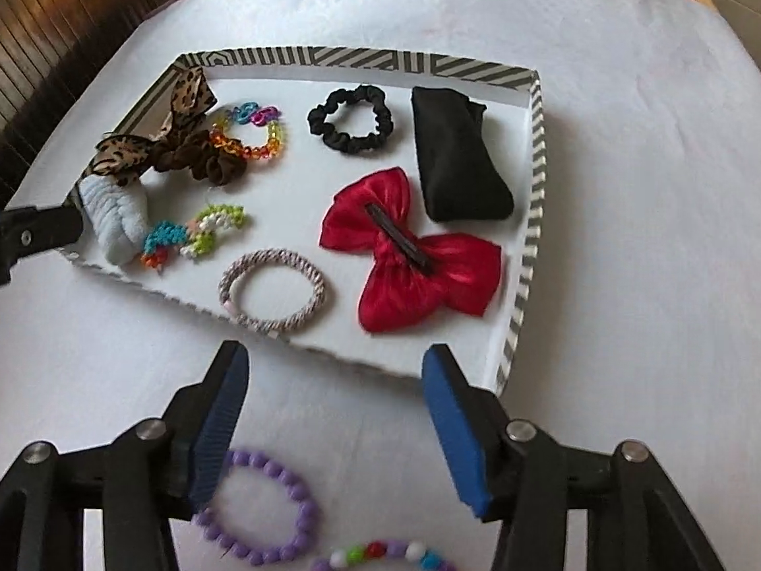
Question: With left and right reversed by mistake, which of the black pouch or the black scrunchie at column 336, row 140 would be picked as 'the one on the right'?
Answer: the black scrunchie

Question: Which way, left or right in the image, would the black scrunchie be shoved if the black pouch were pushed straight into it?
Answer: left

